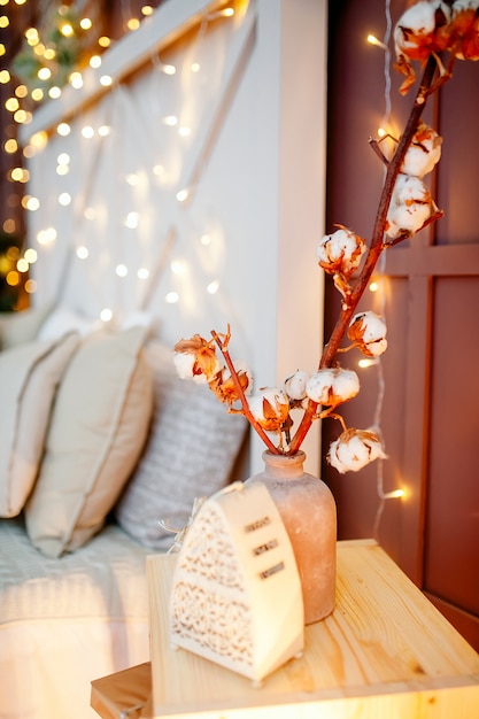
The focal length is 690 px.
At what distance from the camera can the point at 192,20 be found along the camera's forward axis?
1779 millimetres

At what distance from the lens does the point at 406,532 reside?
1.36m

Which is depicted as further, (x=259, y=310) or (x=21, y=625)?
(x=259, y=310)

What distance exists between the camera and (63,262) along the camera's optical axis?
309cm

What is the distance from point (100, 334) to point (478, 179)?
3.46ft

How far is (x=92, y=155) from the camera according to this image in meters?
2.65

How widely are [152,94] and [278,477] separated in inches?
64.4

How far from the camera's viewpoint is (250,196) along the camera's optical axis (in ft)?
5.55

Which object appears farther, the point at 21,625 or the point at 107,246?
the point at 107,246

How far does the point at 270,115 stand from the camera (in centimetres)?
147

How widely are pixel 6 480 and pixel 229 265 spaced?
0.76 m

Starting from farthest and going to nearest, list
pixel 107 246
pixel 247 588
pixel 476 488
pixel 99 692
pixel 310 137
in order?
pixel 107 246, pixel 310 137, pixel 476 488, pixel 99 692, pixel 247 588

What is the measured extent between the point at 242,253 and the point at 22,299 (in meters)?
2.55

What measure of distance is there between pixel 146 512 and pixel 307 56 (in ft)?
3.47

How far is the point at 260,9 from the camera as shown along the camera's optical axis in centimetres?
148

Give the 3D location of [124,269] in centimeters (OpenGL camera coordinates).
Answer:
(-41, 32, -246)

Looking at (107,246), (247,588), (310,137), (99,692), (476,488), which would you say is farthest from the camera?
(107,246)

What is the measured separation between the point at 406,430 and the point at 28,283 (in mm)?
3051

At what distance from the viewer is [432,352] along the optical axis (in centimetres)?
129

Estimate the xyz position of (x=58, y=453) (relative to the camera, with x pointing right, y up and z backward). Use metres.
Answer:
(-0.42, -0.22, -1.58)

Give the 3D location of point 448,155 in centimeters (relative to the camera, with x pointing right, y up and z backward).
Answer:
(37, 36, -122)

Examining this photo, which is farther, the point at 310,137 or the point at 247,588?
the point at 310,137

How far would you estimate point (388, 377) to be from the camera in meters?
1.40
